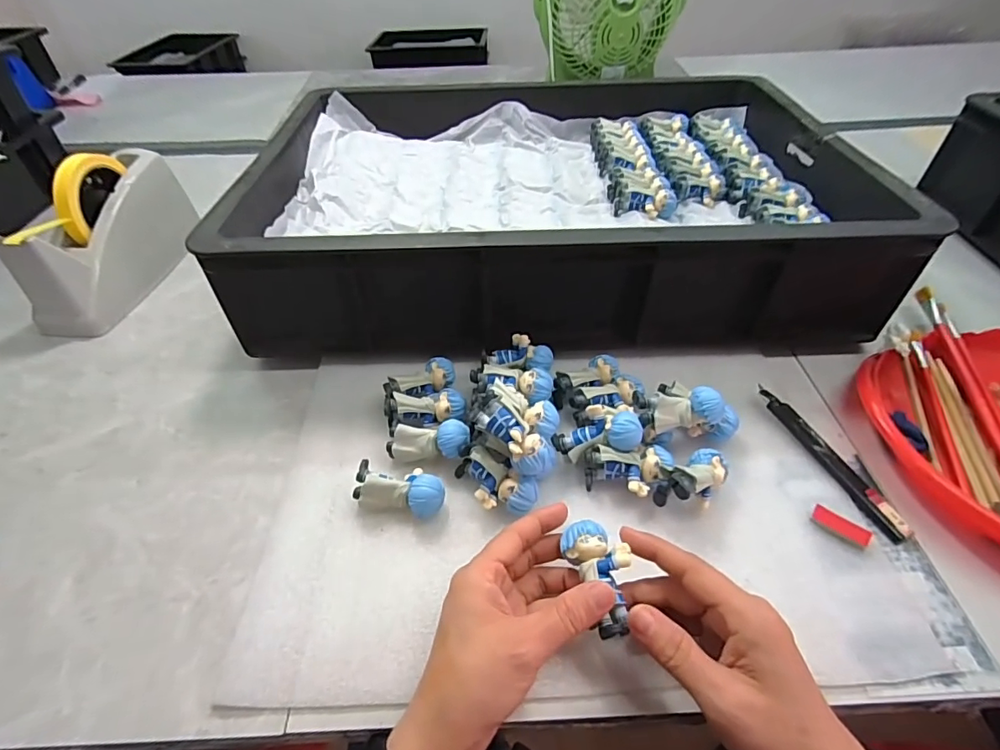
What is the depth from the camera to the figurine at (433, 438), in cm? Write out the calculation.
Opposite edges: (386, 445), (470, 437)
True size across the line of sight ~ 6.3 cm
Apparent size = sqrt((470 - 386)**2 + (445 - 437)**2) = 84 px
Focal length ~ 490 px
Distance = focal length * true size / apparent size = 490 * 6.3 / 84 = 36.8 cm
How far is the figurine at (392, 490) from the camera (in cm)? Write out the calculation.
Opposite edges: (355, 481), (444, 499)
True size across the line of sight ~ 6.4 cm
Apparent size = sqrt((444 - 355)**2 + (499 - 481)**2) = 91 px
Distance = focal length * true size / apparent size = 490 * 6.4 / 91 = 34.5 cm
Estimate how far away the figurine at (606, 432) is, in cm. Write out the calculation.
Opposite edges: (555, 448), (642, 426)
True size across the line of sight ~ 6.6 cm
Apparent size = sqrt((642 - 555)**2 + (448 - 426)**2) = 90 px
Distance = focal length * true size / apparent size = 490 * 6.6 / 90 = 35.9 cm
